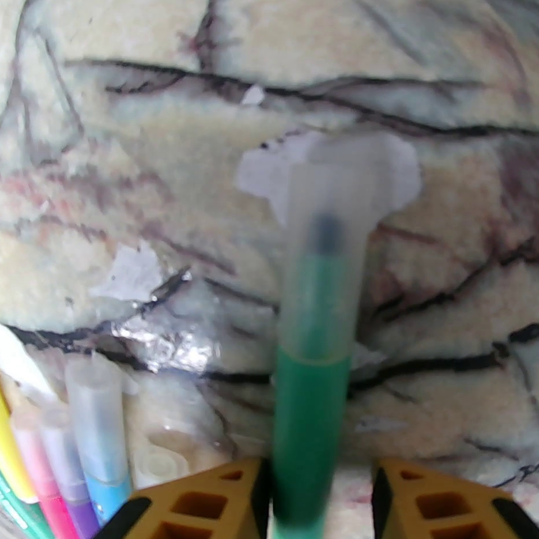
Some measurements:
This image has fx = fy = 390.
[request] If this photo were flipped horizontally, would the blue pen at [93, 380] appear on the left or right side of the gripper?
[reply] right
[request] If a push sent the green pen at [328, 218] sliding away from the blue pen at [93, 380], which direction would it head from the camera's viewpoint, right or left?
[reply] right
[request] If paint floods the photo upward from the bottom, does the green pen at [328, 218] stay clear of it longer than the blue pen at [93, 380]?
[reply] yes
